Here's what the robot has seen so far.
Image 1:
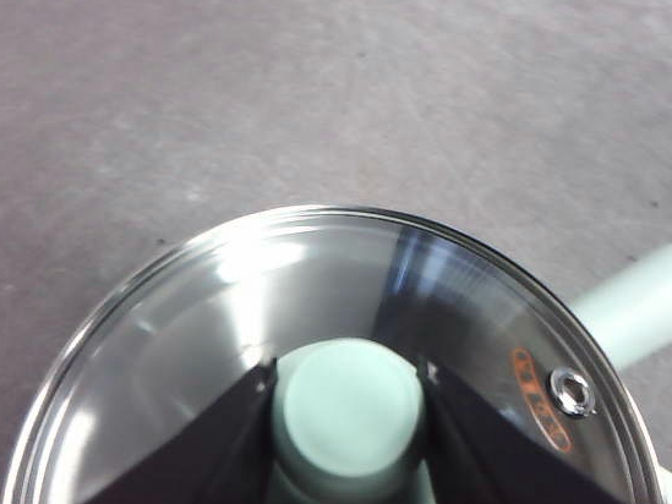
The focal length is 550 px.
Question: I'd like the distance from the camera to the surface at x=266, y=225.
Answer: Approx. 17.4 centimetres

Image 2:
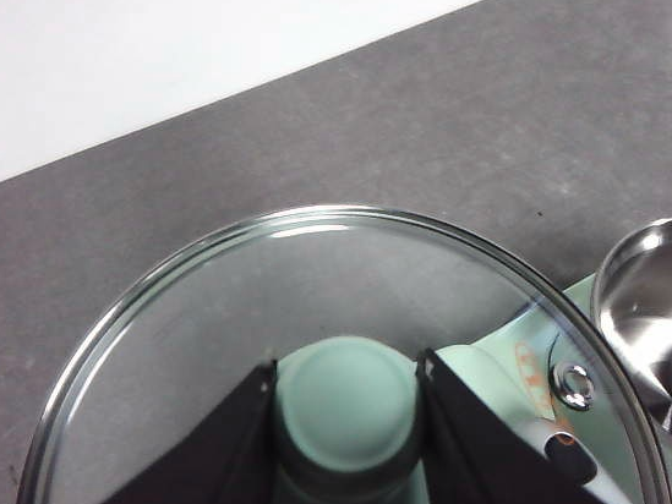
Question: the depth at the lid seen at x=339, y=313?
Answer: Approx. 16.4 centimetres

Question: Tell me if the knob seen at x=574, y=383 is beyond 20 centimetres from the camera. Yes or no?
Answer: No

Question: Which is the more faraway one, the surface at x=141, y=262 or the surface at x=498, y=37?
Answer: The surface at x=498, y=37

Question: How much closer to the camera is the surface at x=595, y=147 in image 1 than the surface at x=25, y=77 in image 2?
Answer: 6.3 centimetres

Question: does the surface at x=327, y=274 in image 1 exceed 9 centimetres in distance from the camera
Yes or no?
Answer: Yes

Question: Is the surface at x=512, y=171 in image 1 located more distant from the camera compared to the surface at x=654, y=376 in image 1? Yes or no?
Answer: Yes

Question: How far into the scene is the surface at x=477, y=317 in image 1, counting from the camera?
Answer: Approx. 16.5 centimetres

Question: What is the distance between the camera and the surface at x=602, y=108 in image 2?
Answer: Approx. 57.0 centimetres

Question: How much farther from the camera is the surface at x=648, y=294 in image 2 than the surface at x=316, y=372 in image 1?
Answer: 21.7 centimetres

